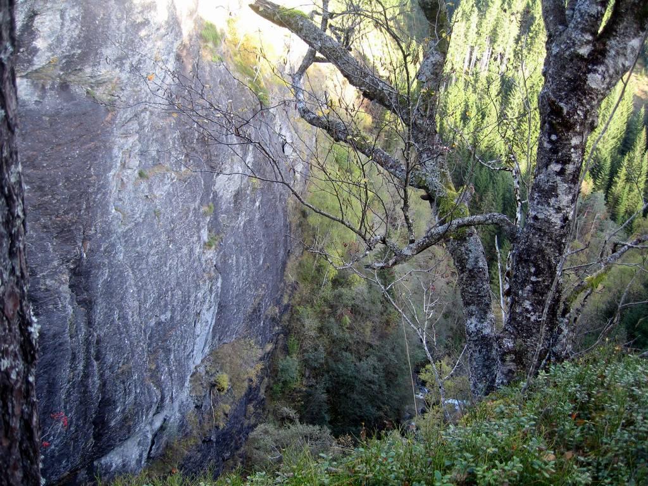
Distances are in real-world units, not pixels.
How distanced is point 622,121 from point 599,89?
119 feet

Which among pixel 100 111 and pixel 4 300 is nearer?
pixel 4 300

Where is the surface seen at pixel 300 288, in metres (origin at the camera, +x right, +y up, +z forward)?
(-0.99, -1.91, 18.77)

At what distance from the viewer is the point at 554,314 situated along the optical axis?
10.0 feet

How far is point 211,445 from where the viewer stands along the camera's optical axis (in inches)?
540

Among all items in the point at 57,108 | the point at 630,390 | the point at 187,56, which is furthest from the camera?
the point at 187,56

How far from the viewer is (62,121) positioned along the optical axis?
8828 millimetres

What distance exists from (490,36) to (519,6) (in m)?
8.18

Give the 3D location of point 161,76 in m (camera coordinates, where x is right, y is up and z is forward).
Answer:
(-3.88, 3.97, 10.78)

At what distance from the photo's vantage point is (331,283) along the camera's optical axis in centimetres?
1906

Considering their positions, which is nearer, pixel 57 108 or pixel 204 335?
pixel 57 108

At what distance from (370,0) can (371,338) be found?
54.6 ft

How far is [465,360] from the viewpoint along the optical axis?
1522 cm

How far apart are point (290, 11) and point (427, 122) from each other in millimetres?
1632

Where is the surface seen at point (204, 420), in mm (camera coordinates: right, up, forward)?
(-3608, -5340, 13570)

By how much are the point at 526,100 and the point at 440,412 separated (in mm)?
3233

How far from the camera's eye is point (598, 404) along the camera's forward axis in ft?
7.79

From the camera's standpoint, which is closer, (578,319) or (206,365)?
(578,319)

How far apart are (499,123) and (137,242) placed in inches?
348

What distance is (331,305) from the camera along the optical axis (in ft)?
61.9

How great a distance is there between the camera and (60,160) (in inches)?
343

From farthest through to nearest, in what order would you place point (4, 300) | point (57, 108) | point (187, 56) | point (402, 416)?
1. point (402, 416)
2. point (187, 56)
3. point (57, 108)
4. point (4, 300)

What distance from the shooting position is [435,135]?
3.48m
